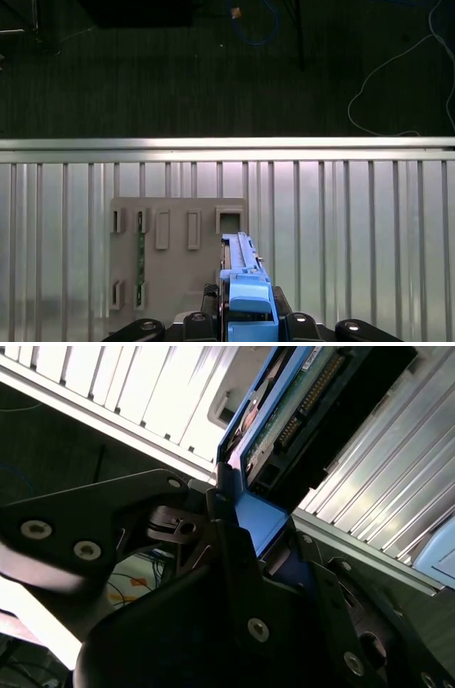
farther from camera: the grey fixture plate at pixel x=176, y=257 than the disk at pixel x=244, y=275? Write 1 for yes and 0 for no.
1

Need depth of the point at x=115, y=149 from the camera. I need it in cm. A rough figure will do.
Roughly 44 cm

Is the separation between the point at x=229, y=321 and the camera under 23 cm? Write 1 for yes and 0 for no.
1

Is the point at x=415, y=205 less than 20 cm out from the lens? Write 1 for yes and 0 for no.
0

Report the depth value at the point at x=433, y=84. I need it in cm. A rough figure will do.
Roughly 131 cm

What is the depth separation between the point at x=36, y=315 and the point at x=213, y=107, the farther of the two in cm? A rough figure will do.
Roughly 85 cm

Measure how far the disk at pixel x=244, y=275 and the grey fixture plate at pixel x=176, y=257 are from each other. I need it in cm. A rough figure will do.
Roughly 31 cm

